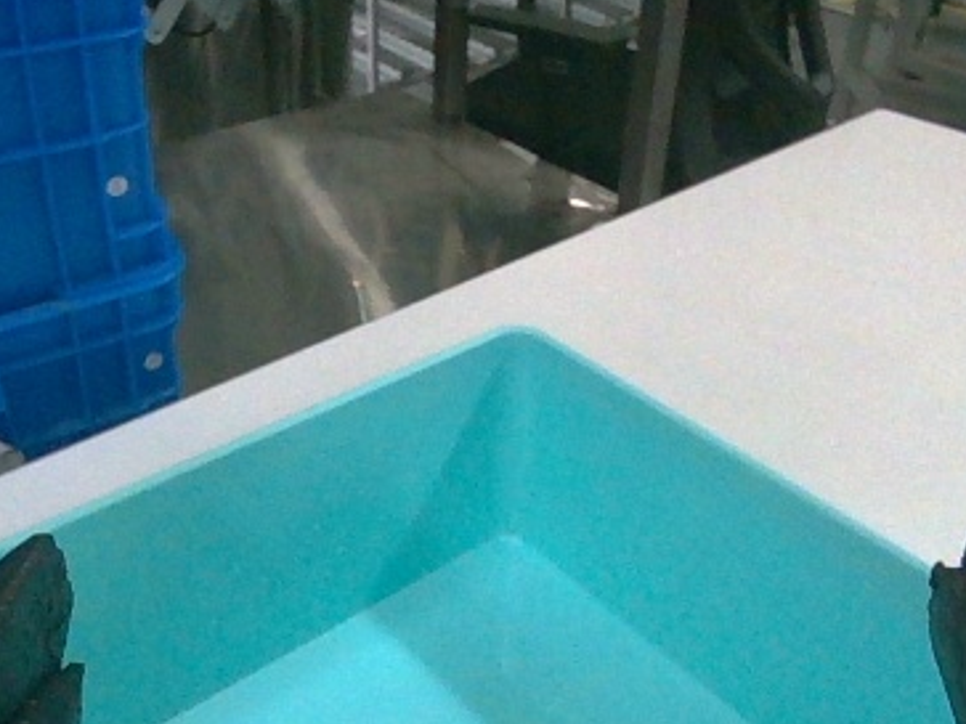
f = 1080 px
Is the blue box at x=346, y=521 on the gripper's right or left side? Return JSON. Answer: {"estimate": "left"}
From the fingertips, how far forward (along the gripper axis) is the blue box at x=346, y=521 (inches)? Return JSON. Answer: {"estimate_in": 8.7}
